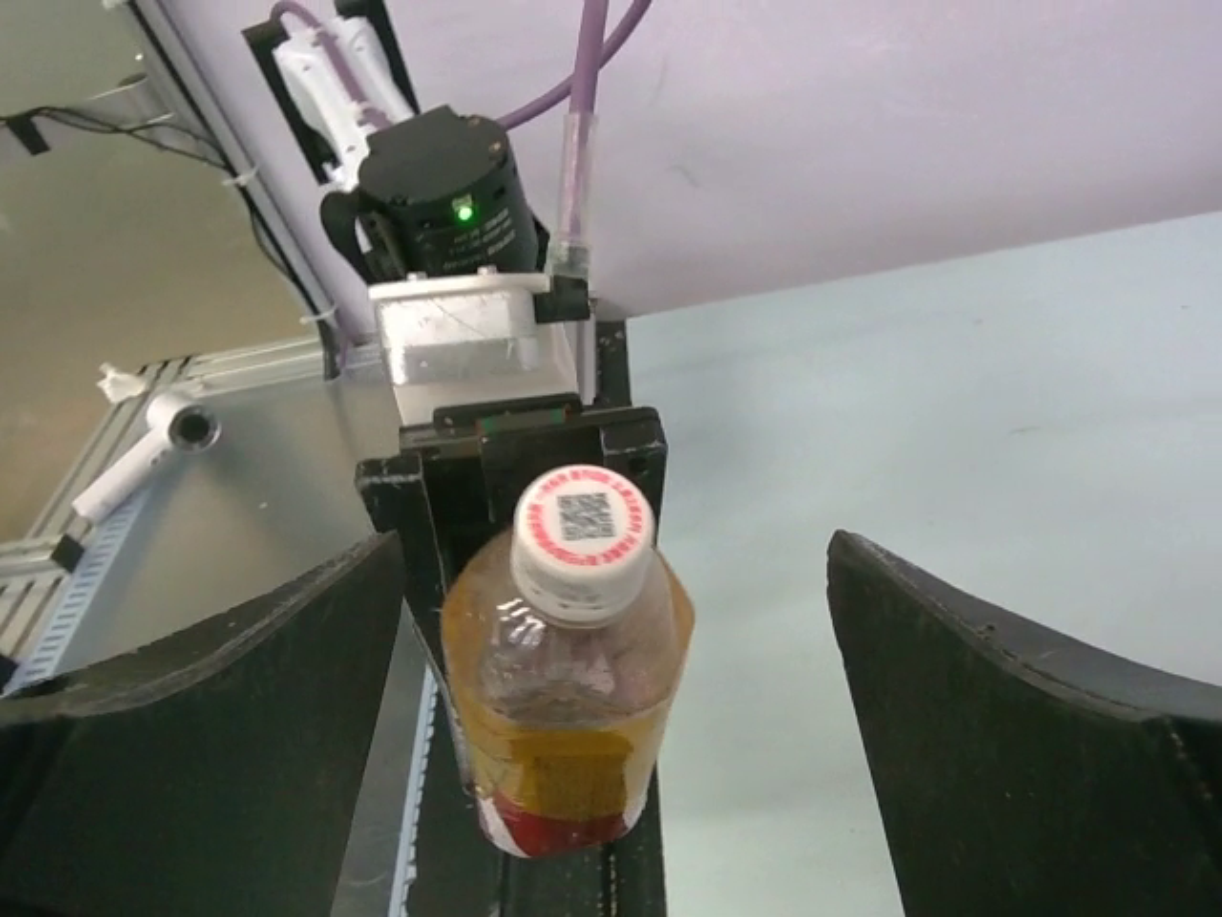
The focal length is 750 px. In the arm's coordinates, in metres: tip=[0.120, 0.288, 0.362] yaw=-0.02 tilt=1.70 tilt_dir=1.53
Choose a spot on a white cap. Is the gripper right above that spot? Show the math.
White cap: pixel (583, 520)
Going straight down, the gripper lands at: (618, 566)
Error right in the picture ≈ -0.006 m
Error up in the picture ≈ 0.009 m
Picture right, in the arm's axes = (cos(yaw), sin(yaw)) = (cos(-0.02), sin(-0.02)) = (1.000, -0.020)
Picture up, in the arm's axes = (-sin(yaw), cos(yaw)) = (0.020, 1.000)
Move = error right × picture right + error up × picture up = -0.006 × (1.000, -0.020) + 0.009 × (0.020, 1.000) = (-0.006, 0.009) m
Goal = tip + move = (0.120, 0.288) + (-0.006, 0.009) = (0.114, 0.297) m
Length of the move = √((-0.006)² + 0.009²) = 0.011 m
Lined up (within 0.02 m)? 0.011 < 0.02, so yes
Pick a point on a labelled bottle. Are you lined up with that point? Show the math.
Labelled bottle: pixel (566, 619)
Going straight down, the gripper lands at: (618, 566)
Error right in the picture ≈ -0.014 m
Error up in the picture ≈ 0.000 m
Picture right, in the arm's axes = (cos(yaw), sin(yaw)) = (cos(-0.02), sin(-0.02)) = (1.000, -0.020)
Picture up, in the arm's axes = (-sin(yaw), cos(yaw)) = (0.020, 1.000)
Move = error right × picture right + error up × picture up = -0.014 × (1.000, -0.020) + 0.000 × (0.020, 1.000) = (-0.014, 0.000) m
Goal = tip + move = (0.120, 0.288) + (-0.014, 0.000) = (0.106, 0.288) m
Length of the move = √((-0.014)² + 0.000²) = 0.014 m
Lined up (within 0.02 m)? 0.014 < 0.02, so yes
